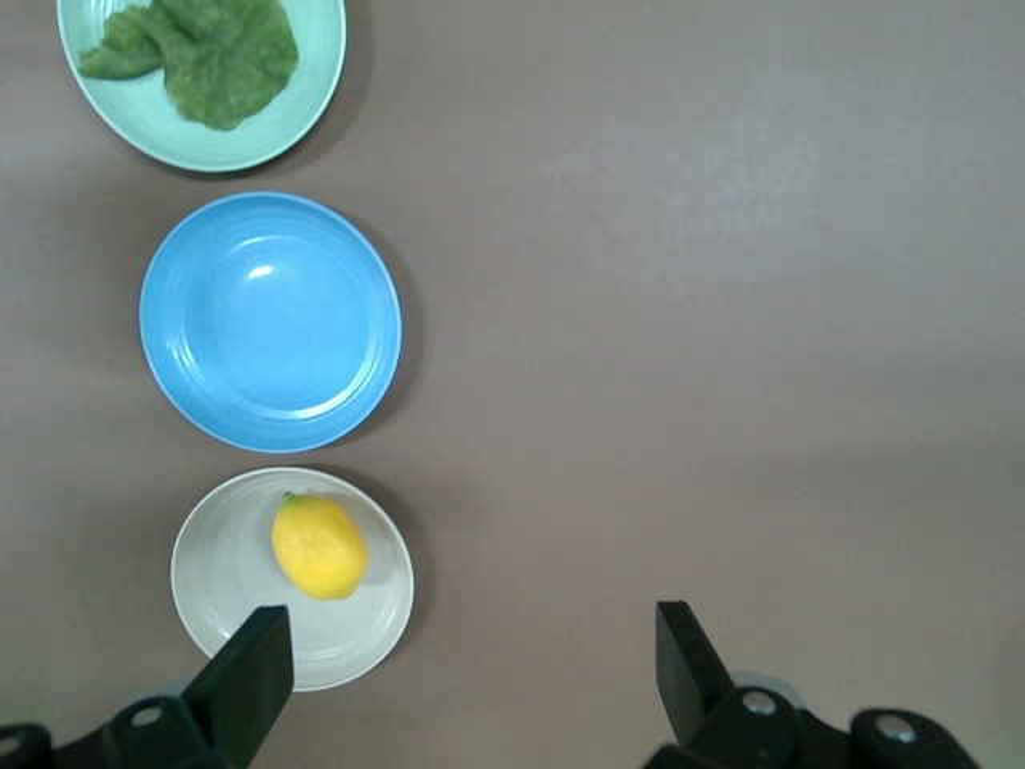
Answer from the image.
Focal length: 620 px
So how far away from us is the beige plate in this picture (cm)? 52.2 cm
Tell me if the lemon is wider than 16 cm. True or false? false
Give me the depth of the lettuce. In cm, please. 43.9 cm
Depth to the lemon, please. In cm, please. 46.1 cm
